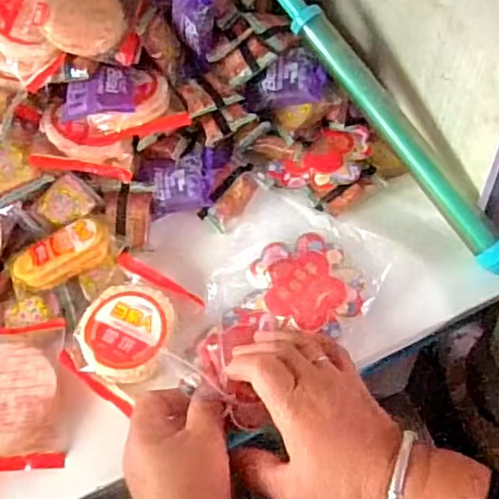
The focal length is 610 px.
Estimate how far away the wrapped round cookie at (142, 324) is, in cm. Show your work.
Opposite edges: (178, 280), (102, 398)
Actual size ≈ 11.1 cm
Apparent size = sqrt((178 - 102)^2 + (398 - 280)^2) = 140 px
Depth = focal length * actual size / apparent size = 610 * 11.1 / 140 = 48.4 cm
